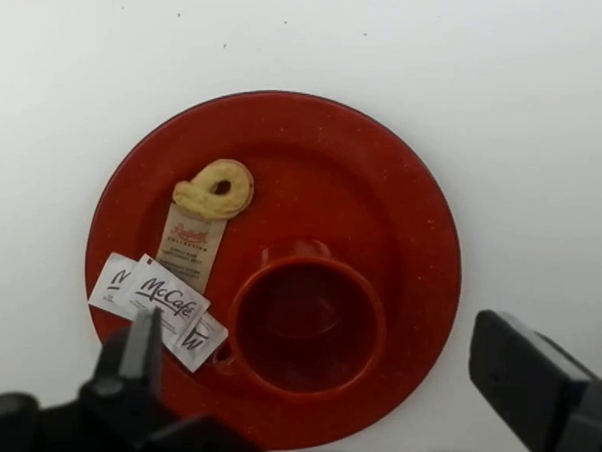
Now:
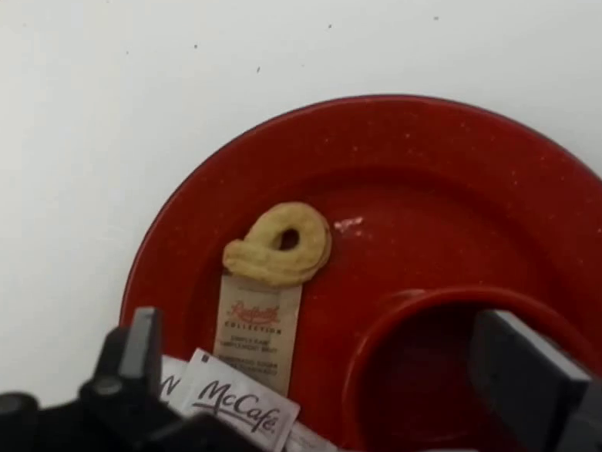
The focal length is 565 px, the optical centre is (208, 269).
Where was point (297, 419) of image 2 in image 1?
[207, 311]
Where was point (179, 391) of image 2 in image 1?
[127, 282]
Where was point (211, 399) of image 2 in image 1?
[149, 290]
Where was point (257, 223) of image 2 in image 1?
[202, 172]
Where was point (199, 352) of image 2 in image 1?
[146, 256]
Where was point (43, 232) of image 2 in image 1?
[36, 142]
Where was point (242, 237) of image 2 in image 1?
[189, 180]
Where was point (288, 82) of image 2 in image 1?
[245, 62]
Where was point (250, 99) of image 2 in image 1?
[213, 69]
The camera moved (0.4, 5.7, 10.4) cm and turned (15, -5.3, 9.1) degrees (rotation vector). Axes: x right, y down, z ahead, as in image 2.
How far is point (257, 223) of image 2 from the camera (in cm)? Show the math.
In image 1: (202, 172)
Lens distortion: small
Without the rotation = (202, 172) rotated by (-15, 5.3, -9.1) degrees = (251, 318)
Shift in y = 318 - 223 = 95 px
Pixels from centre = 318 - 269 = 49 px
Depth = (focal length * move down - pixels from centre * move ahead) / shift = (565 * 5.7 - 49 * 10.4) / 95 = (3220.5 - 509.6) / 95 = 2710.9 / 95 = 28.5 cm
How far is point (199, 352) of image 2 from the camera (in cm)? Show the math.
In image 1: (146, 256)
Lens distortion: small
Without the rotation = (146, 256) rotated by (-15, 5.3, -9.1) degrees = (208, 412)
Shift in y = 412 - 352 = 60 px
Pixels from centre = 412 - 269 = 143 px
Depth = (focal length * move down - pixels from centre * move ahead) / shift = (565 * 5.7 - 143 * 10.4) / 60 = (3220.5 - 1487.2) / 60 = 1733.3 / 60 = 28.9 cm
